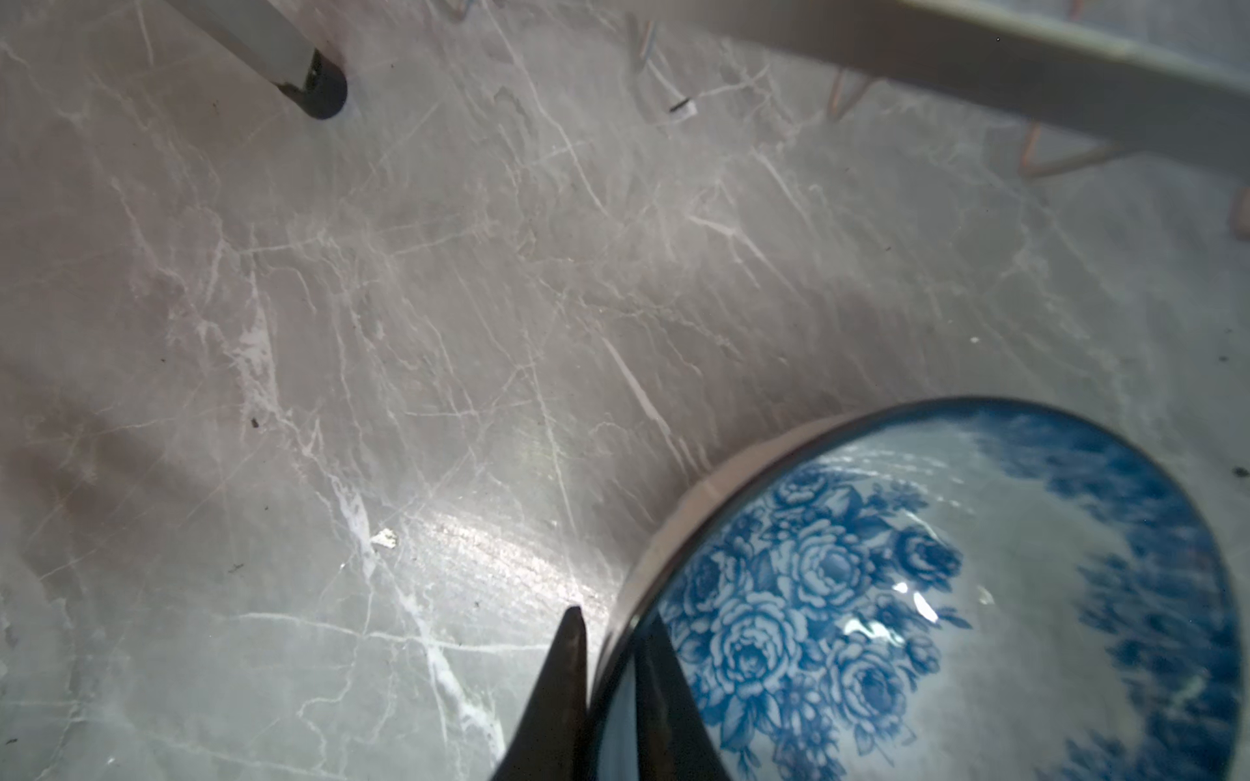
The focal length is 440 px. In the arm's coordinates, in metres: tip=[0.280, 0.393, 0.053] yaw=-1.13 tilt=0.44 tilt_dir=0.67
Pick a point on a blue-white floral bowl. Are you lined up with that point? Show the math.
Blue-white floral bowl: pixel (948, 608)
Spot straight below the gripper: (619, 550)
Error right in the image ~ 0.086 m
Error up in the image ~ -0.007 m
Image right, in the arm's axes = (cos(yaw), sin(yaw)) = (cos(-1.13), sin(-1.13)) = (0.427, -0.904)
Image up, in the arm's axes = (-sin(yaw), cos(yaw)) = (0.904, 0.427)
Move = error right * image right + error up * image up = 0.086 * (0.427, -0.904) + (-0.007) * (0.904, 0.427) = (0.030, -0.081) m
Goal = tip + move = (0.280, 0.393) + (0.030, -0.081) = (0.310, 0.312) m
Distance to move = sqrt(0.030**2 + (-0.081)**2) = 0.086 m
Lined up (within 0.02 m)? 0.086 >= 0.02, so no
